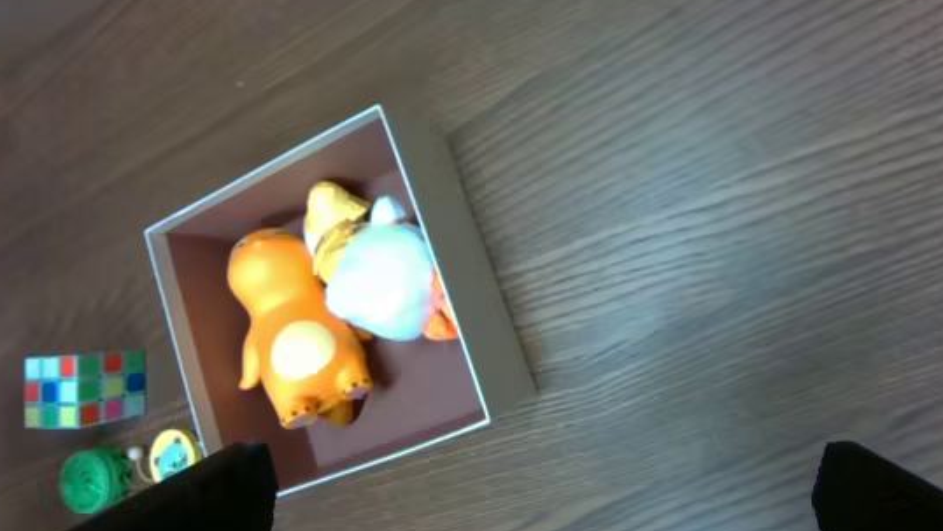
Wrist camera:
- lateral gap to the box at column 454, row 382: Left: 6.0 cm.
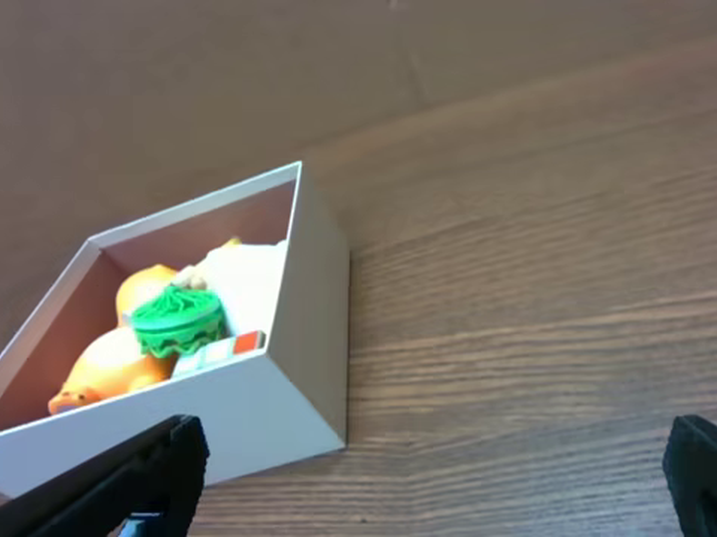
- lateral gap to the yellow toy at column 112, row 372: Left: 19.4 cm.
